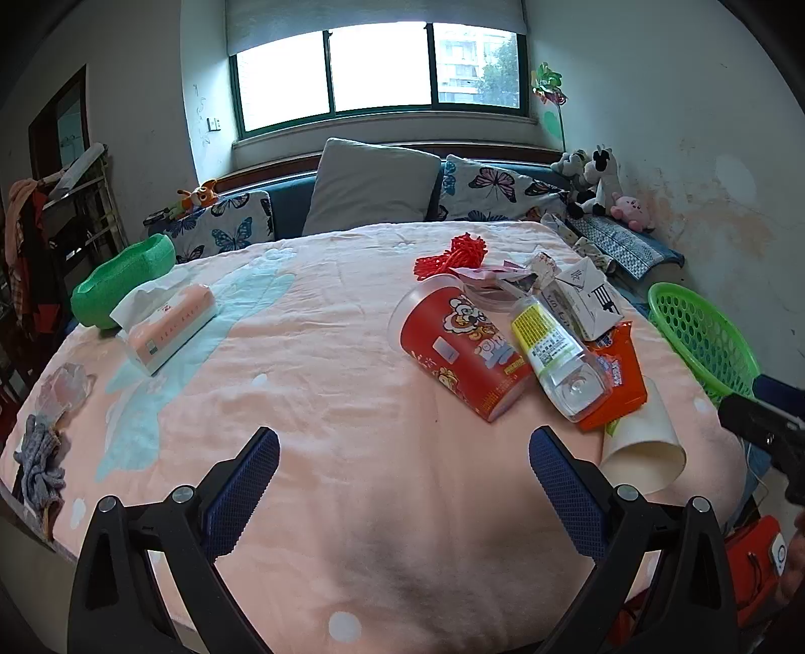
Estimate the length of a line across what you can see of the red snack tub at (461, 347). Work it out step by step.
Physical size ≈ 6.7 cm
Edges: (435, 377), (488, 317)
Size in pixels = √((488 - 435)² + (377 - 317)²) = 80 px
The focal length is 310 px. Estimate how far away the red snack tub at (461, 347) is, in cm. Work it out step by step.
Distance from the camera = focal length · physical size / size in pixels = 310 · 6.7 / 80 = 26.0 cm
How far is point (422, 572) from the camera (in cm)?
15.8
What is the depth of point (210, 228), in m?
1.13
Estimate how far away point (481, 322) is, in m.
0.25
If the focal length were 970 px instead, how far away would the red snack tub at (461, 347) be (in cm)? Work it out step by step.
Distance from the camera = focal length · physical size / size in pixels = 970 · 6.7 / 80 = 81.2 cm
